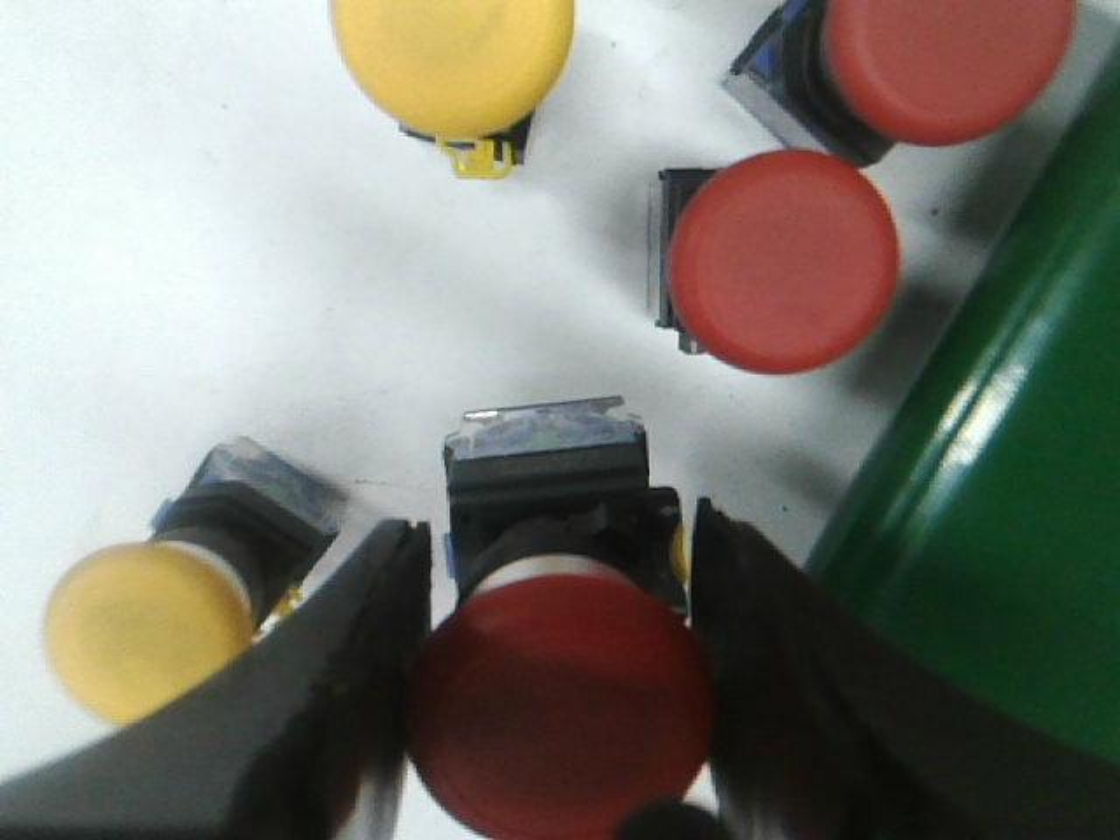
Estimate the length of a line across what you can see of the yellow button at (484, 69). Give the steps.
True span ≈ 3.4 cm
Edges: (350, 69), (560, 69)
Apparent span = 560 - 350 = 210 px
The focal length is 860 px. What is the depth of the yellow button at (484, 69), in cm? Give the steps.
Depth = focal length * true span / apparent span = 860 * 3.4 / 210 = 13.9 cm
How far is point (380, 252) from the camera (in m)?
0.218
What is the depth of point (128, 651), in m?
0.158
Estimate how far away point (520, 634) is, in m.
0.098
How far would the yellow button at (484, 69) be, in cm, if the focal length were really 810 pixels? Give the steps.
Depth = focal length * true span / apparent span = 810 * 3.4 / 210 = 13.1 cm
